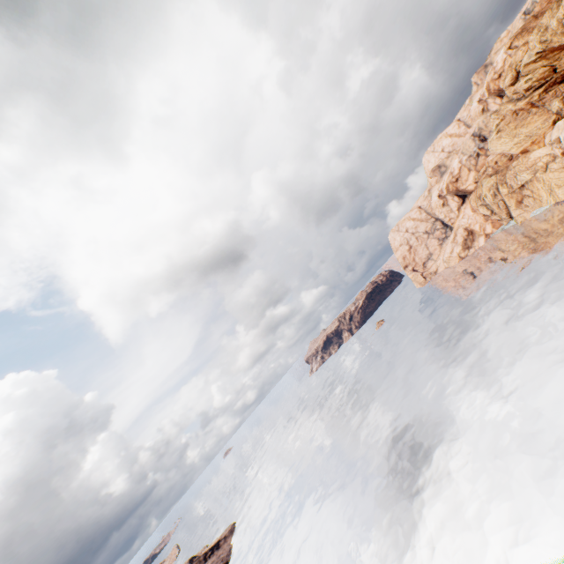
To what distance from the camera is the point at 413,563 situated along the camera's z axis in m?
34.0

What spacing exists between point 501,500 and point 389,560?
57.2ft

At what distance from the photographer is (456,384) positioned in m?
53.1

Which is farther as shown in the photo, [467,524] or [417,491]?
[417,491]

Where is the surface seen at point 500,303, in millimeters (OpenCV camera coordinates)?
(47564, 4689, 61250)

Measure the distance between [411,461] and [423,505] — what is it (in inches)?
358

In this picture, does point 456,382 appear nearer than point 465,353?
Yes

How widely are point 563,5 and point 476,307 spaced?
6203 cm

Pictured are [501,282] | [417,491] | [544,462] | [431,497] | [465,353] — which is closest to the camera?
[544,462]

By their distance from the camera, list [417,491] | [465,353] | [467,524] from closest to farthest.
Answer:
[467,524] < [417,491] < [465,353]

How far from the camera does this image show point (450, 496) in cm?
3656

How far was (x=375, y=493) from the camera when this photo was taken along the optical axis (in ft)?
162

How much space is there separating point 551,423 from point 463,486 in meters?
13.1

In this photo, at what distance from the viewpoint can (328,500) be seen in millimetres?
61156

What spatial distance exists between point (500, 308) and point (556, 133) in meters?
53.0

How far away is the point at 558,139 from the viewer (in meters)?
74.1

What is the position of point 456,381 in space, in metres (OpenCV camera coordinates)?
(33.44, 18.95, 53.91)

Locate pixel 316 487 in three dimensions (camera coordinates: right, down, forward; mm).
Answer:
(8641, 51078, 70000)

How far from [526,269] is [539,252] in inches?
202

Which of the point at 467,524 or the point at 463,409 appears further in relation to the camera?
the point at 463,409

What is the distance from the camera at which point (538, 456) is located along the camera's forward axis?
30.9 m

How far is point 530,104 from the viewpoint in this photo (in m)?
75.1

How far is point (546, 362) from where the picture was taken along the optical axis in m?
39.4
